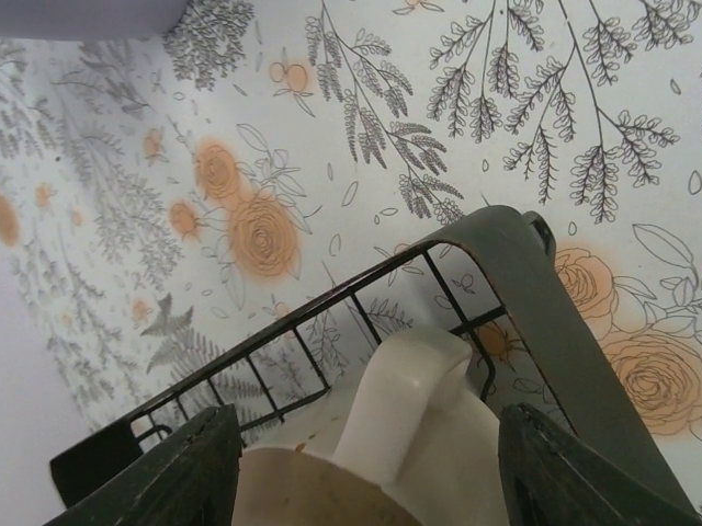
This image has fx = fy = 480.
Camera-to-rack at (534, 301) range?
Approx. 122 millimeters

Please determine how far apart the rack at (534, 301) and the point at (191, 273) are.
Approx. 204 millimeters

Along the viewing direction, how far away is the point at (253, 502)?
Approx. 121 millimeters

Taking depth into account, what's the distance between the point at (692, 312) and the point at (264, 239)?
Approx. 178 millimeters

What's the z-distance of the point at (191, 273) from the camera?
Approx. 272 millimeters

